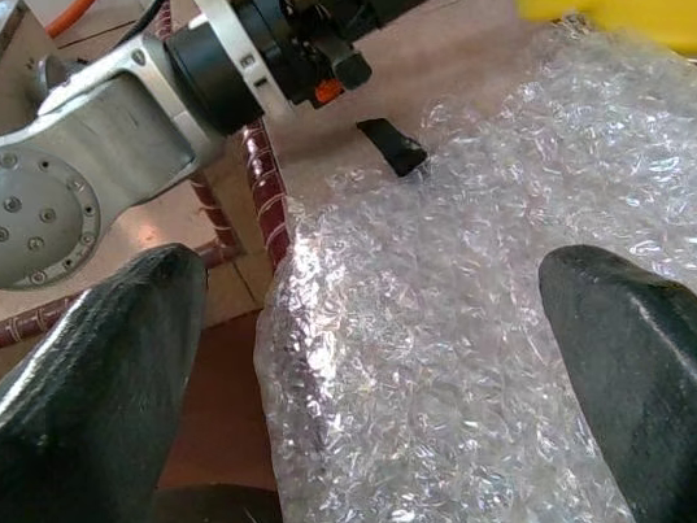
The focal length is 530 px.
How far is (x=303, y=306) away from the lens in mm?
158

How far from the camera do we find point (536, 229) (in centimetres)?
14.0

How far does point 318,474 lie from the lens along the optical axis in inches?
4.93

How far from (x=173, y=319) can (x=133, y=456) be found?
0.02 meters

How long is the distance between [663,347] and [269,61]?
17.4 cm

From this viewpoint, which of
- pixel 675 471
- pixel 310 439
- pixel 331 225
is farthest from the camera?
pixel 331 225

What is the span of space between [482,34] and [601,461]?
0.25m

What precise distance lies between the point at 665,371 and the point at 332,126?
21.4cm

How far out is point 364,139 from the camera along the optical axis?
0.24 meters

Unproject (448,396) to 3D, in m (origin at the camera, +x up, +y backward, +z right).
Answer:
(-0.031, -0.120, 0.023)

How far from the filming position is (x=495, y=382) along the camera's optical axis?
0.12 m

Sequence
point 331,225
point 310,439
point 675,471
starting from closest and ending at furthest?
point 675,471 → point 310,439 → point 331,225

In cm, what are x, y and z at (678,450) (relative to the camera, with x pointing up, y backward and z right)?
(-2.3, -6.2, 3.9)

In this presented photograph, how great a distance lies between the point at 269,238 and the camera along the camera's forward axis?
222mm

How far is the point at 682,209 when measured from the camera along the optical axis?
0.12 metres

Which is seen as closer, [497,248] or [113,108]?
[497,248]

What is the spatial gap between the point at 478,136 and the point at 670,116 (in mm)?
59

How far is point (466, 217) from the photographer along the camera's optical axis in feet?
0.51

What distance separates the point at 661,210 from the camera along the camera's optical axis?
12.6cm

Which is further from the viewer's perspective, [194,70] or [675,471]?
[194,70]

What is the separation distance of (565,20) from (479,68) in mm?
66

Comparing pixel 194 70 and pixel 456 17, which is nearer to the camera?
pixel 194 70

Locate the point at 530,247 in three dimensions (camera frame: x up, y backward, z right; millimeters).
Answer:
(4, -137, 48)
